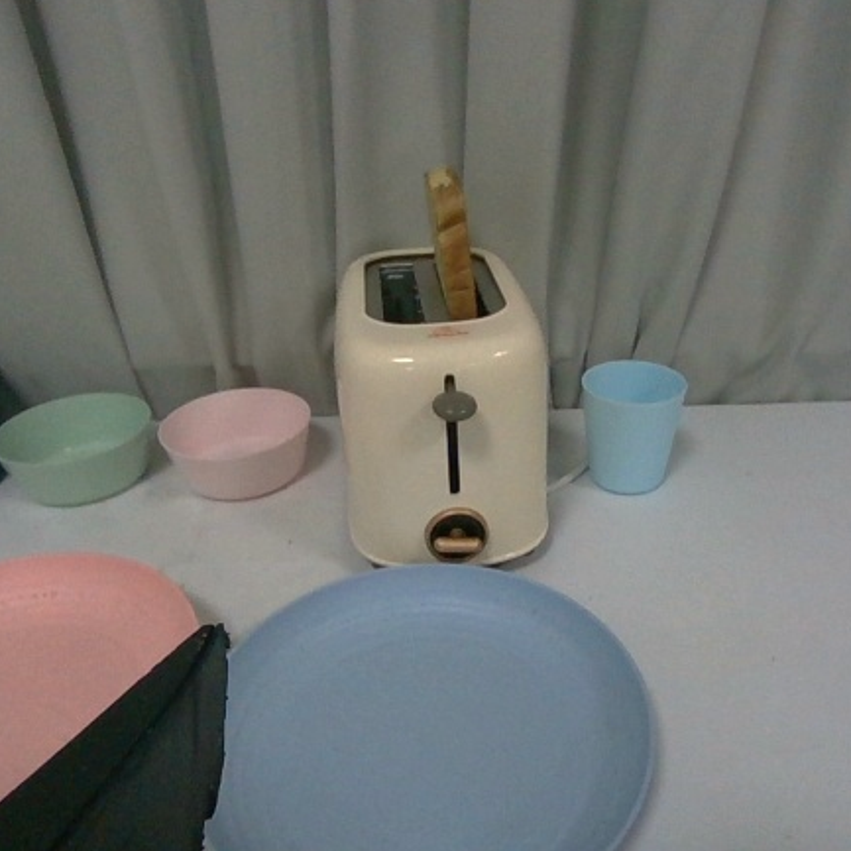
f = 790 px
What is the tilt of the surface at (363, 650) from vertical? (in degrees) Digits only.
85
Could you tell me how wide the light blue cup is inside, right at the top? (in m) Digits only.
0.073
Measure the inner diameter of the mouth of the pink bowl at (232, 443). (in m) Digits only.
0.114
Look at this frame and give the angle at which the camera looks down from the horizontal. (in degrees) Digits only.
27
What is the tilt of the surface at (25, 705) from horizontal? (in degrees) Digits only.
1
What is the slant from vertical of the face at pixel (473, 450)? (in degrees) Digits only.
2
